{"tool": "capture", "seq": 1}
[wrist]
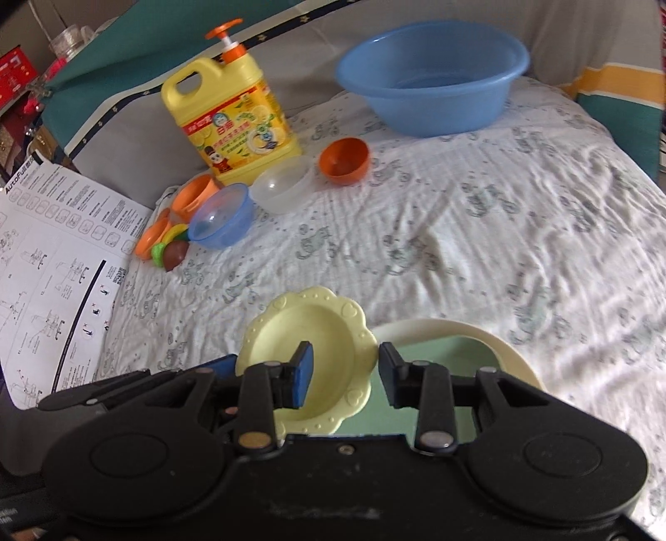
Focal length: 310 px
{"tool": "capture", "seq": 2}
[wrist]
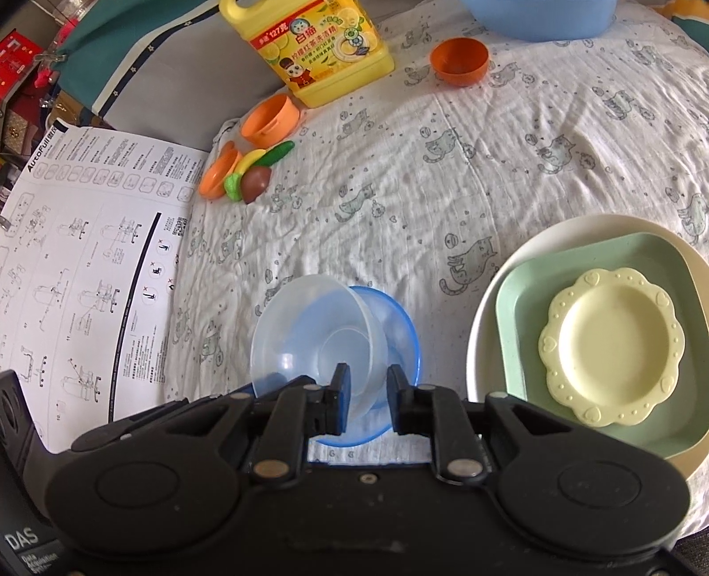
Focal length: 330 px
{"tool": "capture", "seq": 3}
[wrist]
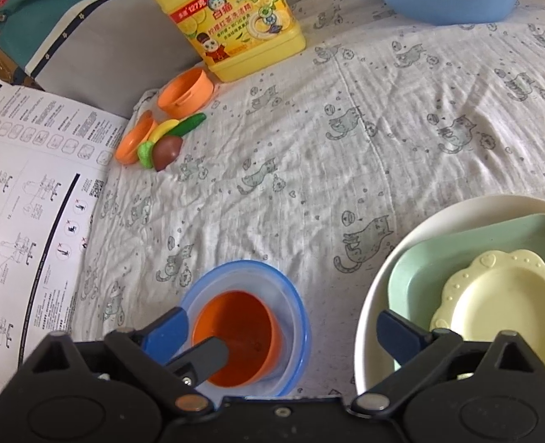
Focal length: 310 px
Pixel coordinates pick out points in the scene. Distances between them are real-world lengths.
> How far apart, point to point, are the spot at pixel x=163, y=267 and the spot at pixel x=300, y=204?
I get 160 millimetres.
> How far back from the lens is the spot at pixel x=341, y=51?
About 345 millimetres from the camera.
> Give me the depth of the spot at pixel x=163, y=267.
Its depth is about 311 millimetres.
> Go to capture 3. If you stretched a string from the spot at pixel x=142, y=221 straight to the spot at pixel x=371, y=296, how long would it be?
approx 307 millimetres
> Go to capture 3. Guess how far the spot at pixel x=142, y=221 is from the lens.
Around 377 millimetres.
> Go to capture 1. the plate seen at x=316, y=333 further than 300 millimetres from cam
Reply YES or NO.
NO
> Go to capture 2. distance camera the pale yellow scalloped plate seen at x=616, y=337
159 millimetres from the camera.
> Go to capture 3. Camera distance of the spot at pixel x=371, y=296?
Maybe 179 millimetres.
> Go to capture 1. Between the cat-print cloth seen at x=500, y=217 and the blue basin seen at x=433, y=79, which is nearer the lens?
Closer: the cat-print cloth
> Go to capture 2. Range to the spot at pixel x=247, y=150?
Looks like 469 millimetres.
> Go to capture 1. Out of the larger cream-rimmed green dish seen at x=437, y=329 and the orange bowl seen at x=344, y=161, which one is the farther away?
The orange bowl is further.
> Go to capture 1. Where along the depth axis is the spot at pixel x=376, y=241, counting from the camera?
Around 312 millimetres.
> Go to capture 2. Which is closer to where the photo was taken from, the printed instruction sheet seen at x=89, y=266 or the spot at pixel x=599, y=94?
The closer one is the spot at pixel x=599, y=94.
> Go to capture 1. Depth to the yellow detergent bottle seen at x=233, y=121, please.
That's 386 millimetres.
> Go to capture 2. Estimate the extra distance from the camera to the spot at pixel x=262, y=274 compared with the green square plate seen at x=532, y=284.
143 millimetres farther.
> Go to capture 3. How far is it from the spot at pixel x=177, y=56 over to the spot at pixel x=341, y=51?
roughly 368 millimetres
